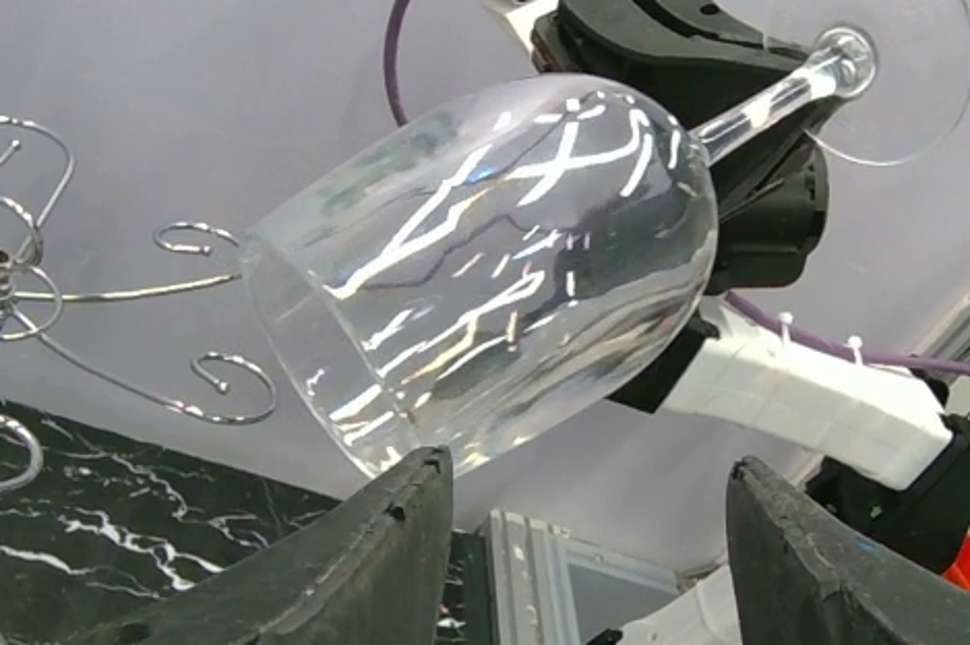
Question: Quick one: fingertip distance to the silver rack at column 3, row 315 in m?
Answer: About 0.344 meters.

